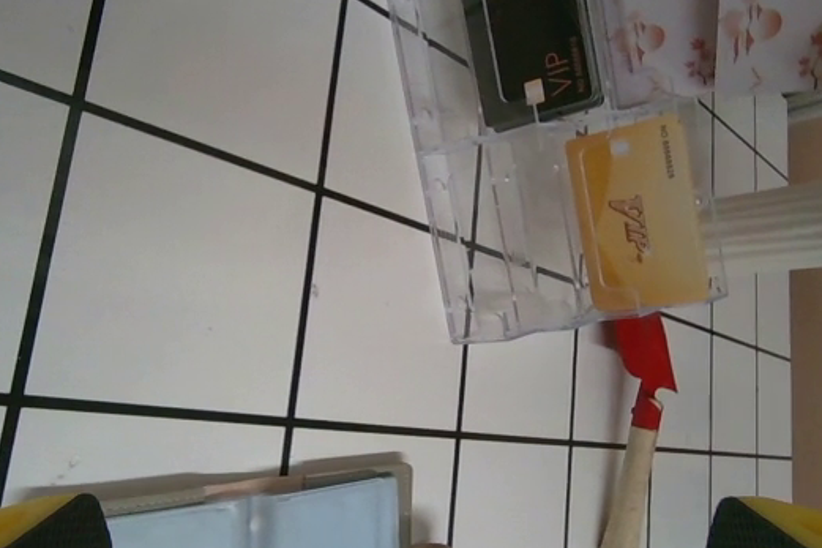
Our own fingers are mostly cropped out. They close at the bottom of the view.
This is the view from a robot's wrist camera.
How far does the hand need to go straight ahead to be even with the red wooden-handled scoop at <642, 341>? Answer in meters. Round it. 0.27 m
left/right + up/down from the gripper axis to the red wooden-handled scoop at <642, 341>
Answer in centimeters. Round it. right 15 cm; down 13 cm
